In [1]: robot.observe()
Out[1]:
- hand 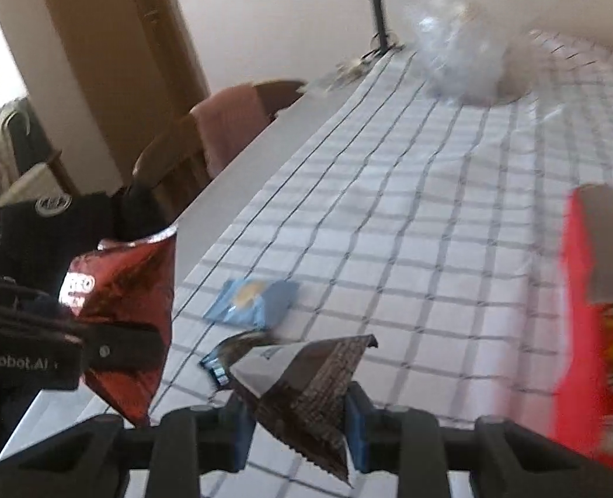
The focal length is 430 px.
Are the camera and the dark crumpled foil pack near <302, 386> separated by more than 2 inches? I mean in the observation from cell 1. Yes.
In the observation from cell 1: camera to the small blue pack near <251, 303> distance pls Depth: 15.8 inches.
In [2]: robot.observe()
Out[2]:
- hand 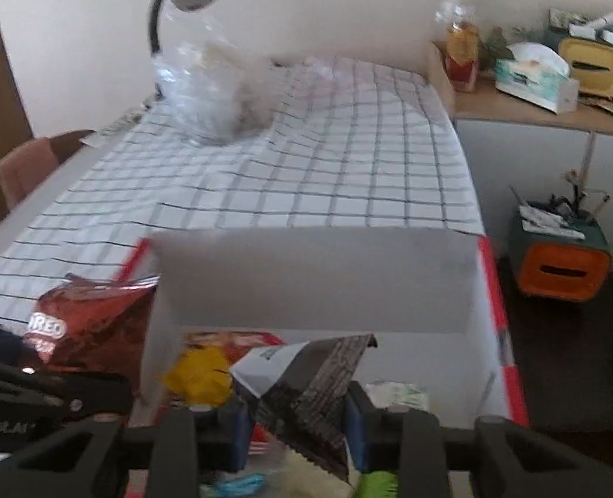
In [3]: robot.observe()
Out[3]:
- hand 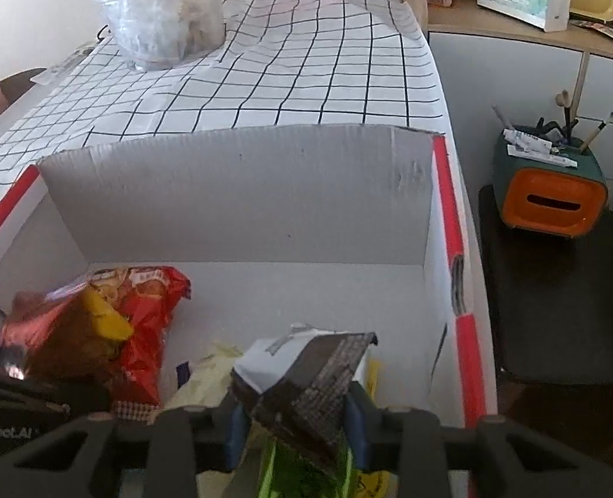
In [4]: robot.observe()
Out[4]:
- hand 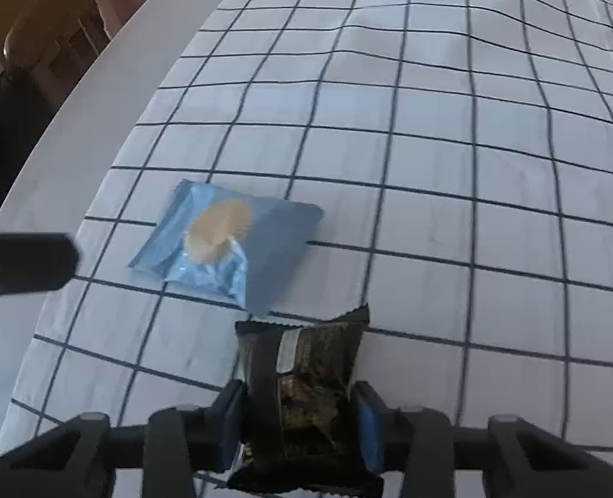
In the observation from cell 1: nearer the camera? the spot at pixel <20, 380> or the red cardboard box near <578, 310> The spot at pixel <20, 380>.
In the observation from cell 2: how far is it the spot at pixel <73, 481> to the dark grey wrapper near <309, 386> roughly 2.9 inches
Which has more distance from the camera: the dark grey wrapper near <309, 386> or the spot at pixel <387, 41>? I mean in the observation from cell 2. That's the spot at pixel <387, 41>.
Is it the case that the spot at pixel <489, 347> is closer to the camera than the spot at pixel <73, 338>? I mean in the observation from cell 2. No.
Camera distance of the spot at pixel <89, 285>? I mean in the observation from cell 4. 8.5 inches.
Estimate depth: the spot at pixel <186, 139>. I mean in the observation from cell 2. Maybe 32.2 inches.
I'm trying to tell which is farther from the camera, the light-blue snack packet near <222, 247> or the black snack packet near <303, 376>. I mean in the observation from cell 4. The light-blue snack packet is farther.
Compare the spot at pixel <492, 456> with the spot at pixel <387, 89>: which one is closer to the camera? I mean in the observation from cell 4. Going with the spot at pixel <492, 456>.
